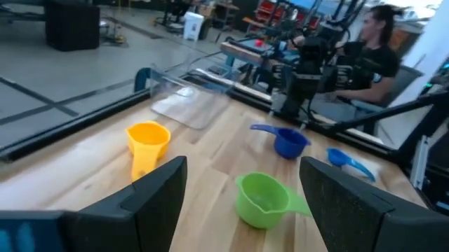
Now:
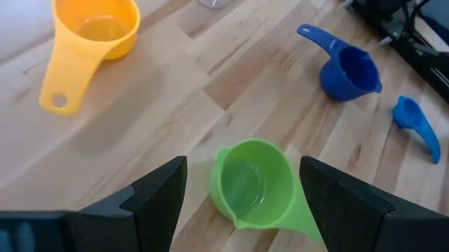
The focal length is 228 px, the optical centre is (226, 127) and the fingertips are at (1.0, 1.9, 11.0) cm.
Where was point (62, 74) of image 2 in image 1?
[141, 161]
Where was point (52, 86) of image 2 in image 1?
[137, 167]
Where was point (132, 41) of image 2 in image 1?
[165, 149]
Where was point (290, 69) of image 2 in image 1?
[255, 150]
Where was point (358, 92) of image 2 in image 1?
[299, 147]
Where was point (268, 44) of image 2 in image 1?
[236, 141]
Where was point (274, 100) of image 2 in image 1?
[254, 165]
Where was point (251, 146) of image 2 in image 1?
[253, 179]
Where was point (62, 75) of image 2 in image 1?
[141, 161]
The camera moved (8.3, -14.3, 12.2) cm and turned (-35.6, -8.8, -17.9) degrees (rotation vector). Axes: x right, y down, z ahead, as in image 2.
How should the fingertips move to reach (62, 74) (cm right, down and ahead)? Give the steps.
Match in image 1: (141, 161)
Lens distortion: small
Corrected for the turn = (141, 161) rotated by (35.6, 8.8, 17.9) degrees = (188, -12)
Parallax in x = 188 - 62 = 126 px
Pixels from centre = 188 - 226 = -38 px
Depth = (focal length * move right - pixels from centre * move ahead) / parallax = (228 * 8.3 - (-38) * 12.2) / 126 = (1892.4 - (-463.6)) / 126 = 2356 / 126 = 18.7 cm
Right of the camera ≈ -13.6 cm
Down from the camera ≈ -4.4 cm
Offset = (right, down, depth) - fingertips = (-13.6, -4.4, 18.7) - (1.0, 1.9, 11.0) = (-14.6, -6.3, 7.7) cm
Between the fingers? no
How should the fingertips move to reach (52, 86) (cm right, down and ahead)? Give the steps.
Match in image 1: (137, 167)
Lens distortion: small
Corrected for the turn = (137, 167) rotated by (35.6, 8.8, 17.9) degrees = (183, -6)
Parallax in x = 183 - 52 = 131 px
Pixels from centre = 183 - 226 = -43 px
Depth = (focal length * move right - pixels from centre * move ahead) / parallax = (228 * 8.3 - (-43) * 12.2) / 131 = (1892.4 - (-524.6)) / 131 = 2417 / 131 = 18.5 cm
Right of the camera ≈ -14.3 cm
Down from the camera ≈ -3.4 cm
Offset = (right, down, depth) - fingertips = (-14.3, -3.4, 18.5) - (1.0, 1.9, 11.0) = (-15.3, -5.3, 7.5) cm
Between the fingers? no
